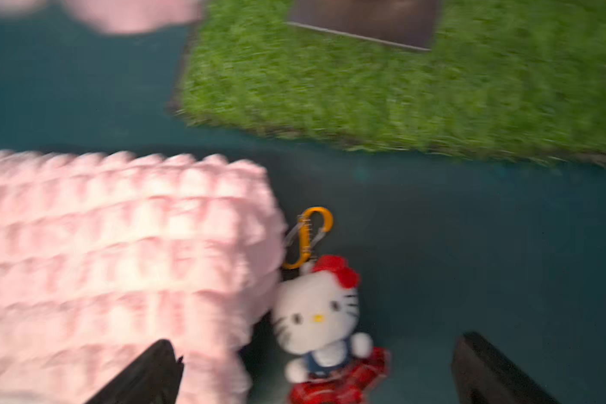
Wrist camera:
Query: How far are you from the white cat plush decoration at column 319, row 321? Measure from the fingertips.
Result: 8.9cm
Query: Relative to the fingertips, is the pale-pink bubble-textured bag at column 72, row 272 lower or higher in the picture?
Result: higher
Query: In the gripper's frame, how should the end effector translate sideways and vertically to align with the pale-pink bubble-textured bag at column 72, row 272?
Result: left 14.8cm and down 3.3cm
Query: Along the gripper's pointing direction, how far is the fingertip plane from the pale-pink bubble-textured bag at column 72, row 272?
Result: 7.8cm
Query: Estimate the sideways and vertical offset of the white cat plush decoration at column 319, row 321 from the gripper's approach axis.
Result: right 0.6cm and down 5.8cm
